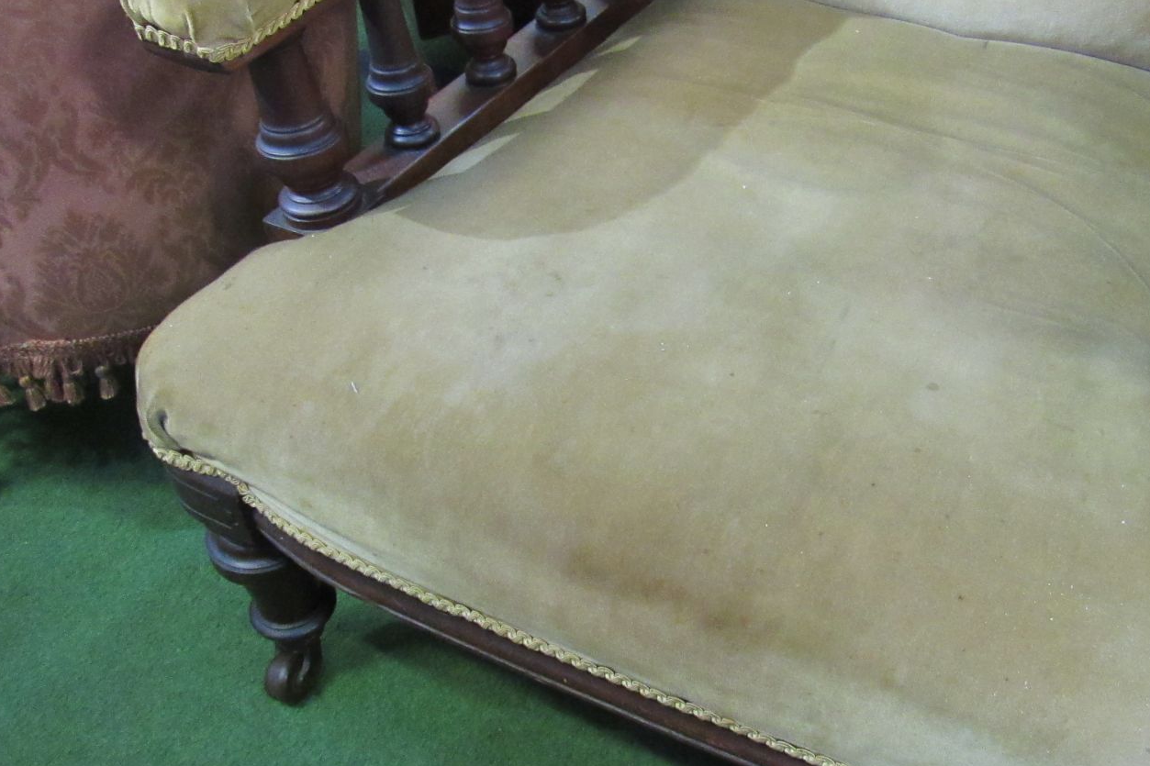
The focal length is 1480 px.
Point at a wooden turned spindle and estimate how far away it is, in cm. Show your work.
Location: (302, 144)
Edge pixels: (273, 49), (327, 227)
Span in pixels = √((327 − 273)² + (227 − 49)²) = 186 px
Real span ≈ 10.5 cm
Distance = focal length × real span / span in pixels = 1480 × 10.5 / 186 = 83.5 cm
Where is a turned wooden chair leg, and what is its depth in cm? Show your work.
Location: (265, 584)
Edge pixels: (189, 471), (314, 688)
Span in pixels = √((314 − 189)² + (688 − 471)²) = 250 px
Real span ≈ 15.6 cm
Distance = focal length × real span / span in pixels = 1480 × 15.6 / 250 = 92.4 cm
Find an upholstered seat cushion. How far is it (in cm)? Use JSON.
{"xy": [809, 413], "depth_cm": 73.2}
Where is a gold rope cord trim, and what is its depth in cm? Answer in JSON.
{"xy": [697, 709], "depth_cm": 73.4}
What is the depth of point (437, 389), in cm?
75.9
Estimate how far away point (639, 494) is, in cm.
71.3
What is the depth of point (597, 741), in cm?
98.6
